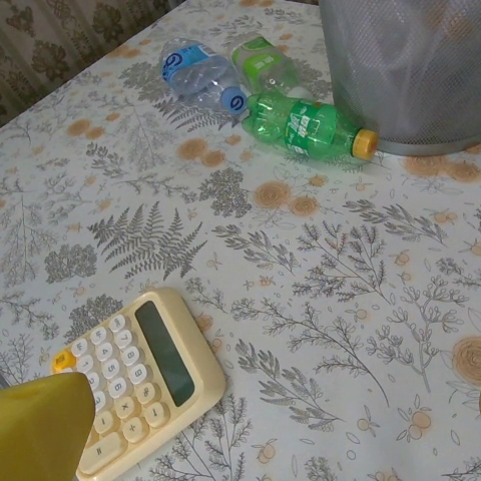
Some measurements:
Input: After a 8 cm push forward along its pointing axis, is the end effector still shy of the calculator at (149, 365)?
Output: Yes
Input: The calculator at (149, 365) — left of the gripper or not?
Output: Yes
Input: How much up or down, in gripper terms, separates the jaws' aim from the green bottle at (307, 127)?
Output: 0.4 cm up
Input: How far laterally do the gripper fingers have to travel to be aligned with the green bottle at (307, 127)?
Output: 2.8 cm to the right
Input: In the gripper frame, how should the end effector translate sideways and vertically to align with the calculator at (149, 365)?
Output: 11.1 cm to the left; 16.2 cm down
